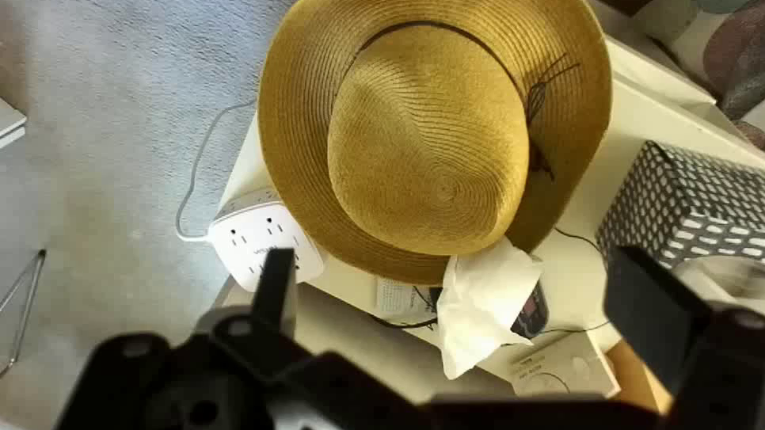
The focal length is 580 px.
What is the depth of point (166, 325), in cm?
170.4
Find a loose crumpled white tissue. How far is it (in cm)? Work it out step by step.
Position in the image: (489, 302)
Endpoints: (437, 300), (516, 317)
Apparent span = √((516 - 437)² + (317 - 300)²) = 81 px
True span ≈ 7.4 cm
Depth = focal length · true span / apparent span = 580 · 7.4 / 81 = 53.0 cm
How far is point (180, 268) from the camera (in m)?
1.584
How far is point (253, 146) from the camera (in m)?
0.592
